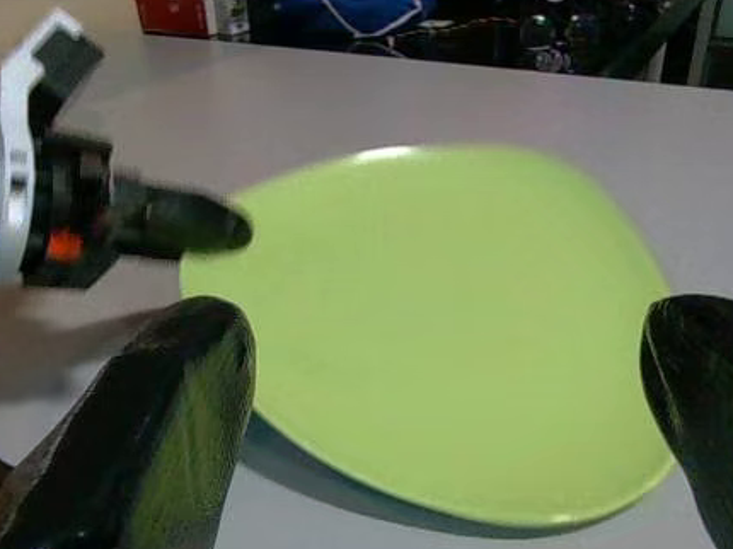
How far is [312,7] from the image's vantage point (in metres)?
0.999

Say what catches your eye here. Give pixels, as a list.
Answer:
- green plate (447,328)

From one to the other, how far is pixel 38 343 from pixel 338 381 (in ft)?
0.484

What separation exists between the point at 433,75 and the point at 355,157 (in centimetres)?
43.4

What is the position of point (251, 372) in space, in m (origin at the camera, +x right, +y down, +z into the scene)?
(-0.017, 0.015, 0.104)

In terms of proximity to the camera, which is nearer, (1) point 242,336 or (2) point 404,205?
(1) point 242,336

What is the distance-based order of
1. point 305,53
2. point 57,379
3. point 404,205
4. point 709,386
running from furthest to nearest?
1. point 305,53
2. point 404,205
3. point 57,379
4. point 709,386

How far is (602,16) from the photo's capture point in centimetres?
98.2

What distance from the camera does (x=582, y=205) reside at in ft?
1.178

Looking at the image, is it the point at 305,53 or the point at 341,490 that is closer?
the point at 341,490

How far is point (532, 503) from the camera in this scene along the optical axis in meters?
0.224

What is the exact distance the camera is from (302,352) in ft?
0.920

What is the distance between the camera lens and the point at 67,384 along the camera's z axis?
28.9 centimetres

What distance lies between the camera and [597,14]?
3.241 ft

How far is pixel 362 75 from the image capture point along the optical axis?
2.535 feet

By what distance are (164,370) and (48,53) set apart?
255 millimetres

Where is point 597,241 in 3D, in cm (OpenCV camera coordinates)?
(11.6, -1.7, 34.1)

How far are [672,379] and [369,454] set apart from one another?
6.52 inches
